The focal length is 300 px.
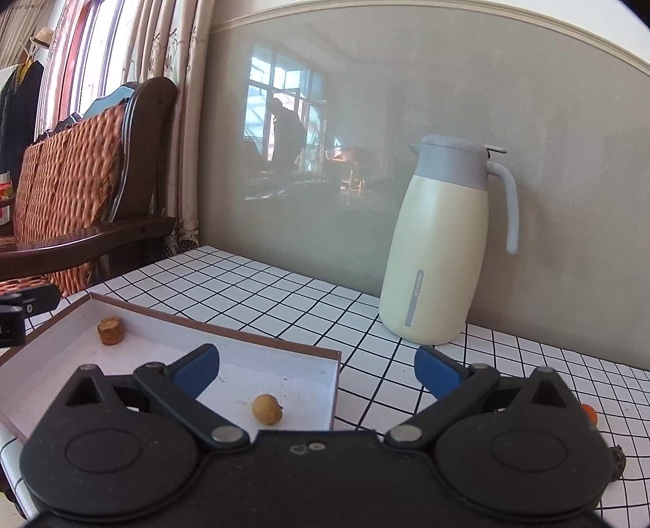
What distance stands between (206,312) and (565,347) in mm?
631

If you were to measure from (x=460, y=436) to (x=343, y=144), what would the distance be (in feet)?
1.767

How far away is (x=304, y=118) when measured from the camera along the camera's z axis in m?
0.535

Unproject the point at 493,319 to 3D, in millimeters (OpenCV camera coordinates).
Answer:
(315, 76, 473)

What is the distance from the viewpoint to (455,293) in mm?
367

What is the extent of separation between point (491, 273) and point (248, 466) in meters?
0.515

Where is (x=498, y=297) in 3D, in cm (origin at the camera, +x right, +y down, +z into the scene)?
(31.5, 3.6, 46.1)

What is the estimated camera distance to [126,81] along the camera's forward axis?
0.619 meters

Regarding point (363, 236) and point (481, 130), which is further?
point (363, 236)

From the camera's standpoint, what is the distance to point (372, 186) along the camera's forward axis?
51.7 cm

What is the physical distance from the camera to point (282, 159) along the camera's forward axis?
58.1 centimetres

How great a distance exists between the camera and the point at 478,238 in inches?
13.73

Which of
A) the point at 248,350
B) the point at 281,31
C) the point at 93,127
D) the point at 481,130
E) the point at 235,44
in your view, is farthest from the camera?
the point at 93,127

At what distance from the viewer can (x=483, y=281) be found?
18.42 inches

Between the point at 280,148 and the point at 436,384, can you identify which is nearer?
the point at 436,384

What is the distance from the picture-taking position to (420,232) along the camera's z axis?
364 mm

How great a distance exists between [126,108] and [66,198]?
0.378m

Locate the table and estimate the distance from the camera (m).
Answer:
[284,293], 0.511 m
